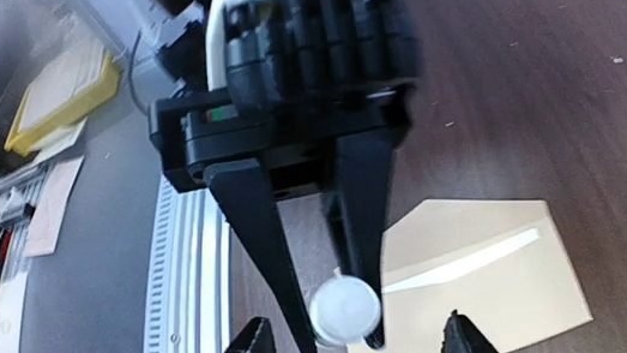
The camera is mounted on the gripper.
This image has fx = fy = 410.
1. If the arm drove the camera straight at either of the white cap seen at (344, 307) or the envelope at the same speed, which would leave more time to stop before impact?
The envelope
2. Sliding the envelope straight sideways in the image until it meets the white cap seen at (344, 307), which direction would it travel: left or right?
Left
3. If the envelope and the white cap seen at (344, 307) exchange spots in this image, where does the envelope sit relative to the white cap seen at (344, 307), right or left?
Left
